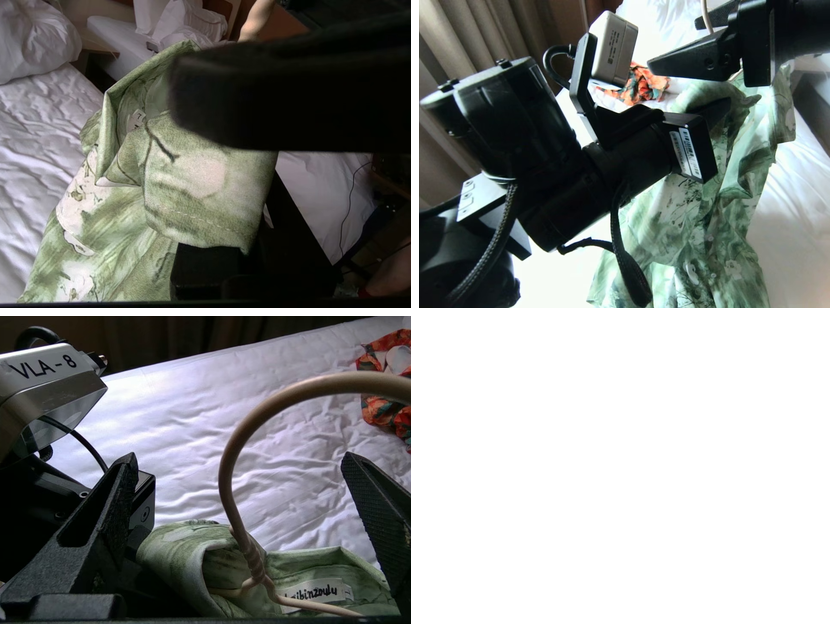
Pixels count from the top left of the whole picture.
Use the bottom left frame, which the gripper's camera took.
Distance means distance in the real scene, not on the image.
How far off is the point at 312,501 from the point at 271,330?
4.241 ft

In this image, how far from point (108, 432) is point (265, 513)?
0.397 m

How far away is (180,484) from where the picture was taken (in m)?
0.601

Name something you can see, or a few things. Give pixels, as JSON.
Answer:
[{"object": "thin cream-white wire hanger", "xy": [240, 539]}]

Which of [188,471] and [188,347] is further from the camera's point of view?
[188,347]

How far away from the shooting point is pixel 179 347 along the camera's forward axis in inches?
66.20

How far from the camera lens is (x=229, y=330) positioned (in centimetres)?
146.3

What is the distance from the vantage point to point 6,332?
1246 mm

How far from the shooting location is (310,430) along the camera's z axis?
71.4 centimetres

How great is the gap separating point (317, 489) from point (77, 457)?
0.540 meters

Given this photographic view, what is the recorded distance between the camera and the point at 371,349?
0.867 metres

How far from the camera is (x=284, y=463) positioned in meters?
0.655

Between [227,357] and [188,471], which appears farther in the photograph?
[227,357]

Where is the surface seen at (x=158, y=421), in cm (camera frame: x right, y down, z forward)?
(-11.3, -11.7, 67.5)

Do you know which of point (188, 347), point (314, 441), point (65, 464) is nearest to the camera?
point (65, 464)

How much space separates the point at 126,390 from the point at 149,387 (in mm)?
59

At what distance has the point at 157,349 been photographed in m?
1.688

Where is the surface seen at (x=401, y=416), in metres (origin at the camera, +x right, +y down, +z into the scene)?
(0.516, -0.143, 0.692)
